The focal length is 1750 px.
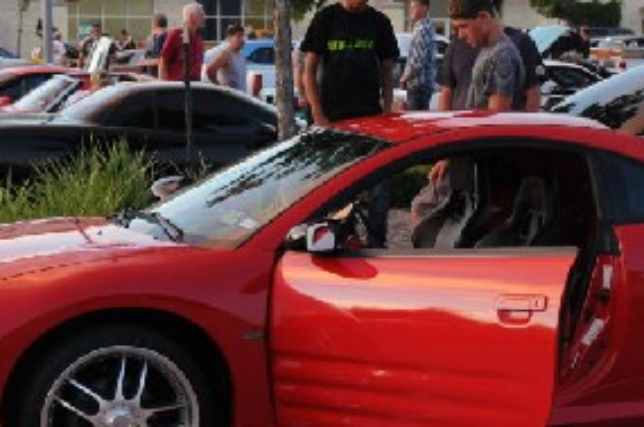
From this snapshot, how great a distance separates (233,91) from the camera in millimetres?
16166

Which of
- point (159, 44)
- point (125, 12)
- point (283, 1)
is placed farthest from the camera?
point (125, 12)

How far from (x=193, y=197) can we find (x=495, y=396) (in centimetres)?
176

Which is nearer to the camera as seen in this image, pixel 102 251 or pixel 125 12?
pixel 102 251

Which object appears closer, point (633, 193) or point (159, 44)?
point (633, 193)

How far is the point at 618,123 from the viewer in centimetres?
741

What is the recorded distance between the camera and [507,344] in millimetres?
5999

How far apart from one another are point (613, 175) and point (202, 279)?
1.69 m

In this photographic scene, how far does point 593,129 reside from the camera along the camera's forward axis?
690 centimetres

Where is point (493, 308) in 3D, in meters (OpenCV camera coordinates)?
(0.59, 0.33, 6.04)

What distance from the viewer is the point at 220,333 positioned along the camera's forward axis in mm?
6250

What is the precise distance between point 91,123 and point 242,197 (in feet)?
28.1

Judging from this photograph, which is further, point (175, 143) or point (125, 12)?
point (125, 12)

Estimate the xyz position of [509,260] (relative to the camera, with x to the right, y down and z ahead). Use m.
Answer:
(0.66, 0.17, 6.13)

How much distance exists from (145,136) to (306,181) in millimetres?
8704

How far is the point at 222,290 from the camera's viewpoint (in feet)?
20.6

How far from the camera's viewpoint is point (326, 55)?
10.9 m

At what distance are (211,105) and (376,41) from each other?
16.8ft

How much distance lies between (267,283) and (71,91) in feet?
40.6

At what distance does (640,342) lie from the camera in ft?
21.6

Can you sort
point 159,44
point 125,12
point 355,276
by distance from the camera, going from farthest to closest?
point 125,12, point 159,44, point 355,276

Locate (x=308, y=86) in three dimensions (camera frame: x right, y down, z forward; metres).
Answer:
(-0.08, -0.78, 10.89)

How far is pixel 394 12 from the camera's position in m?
72.0
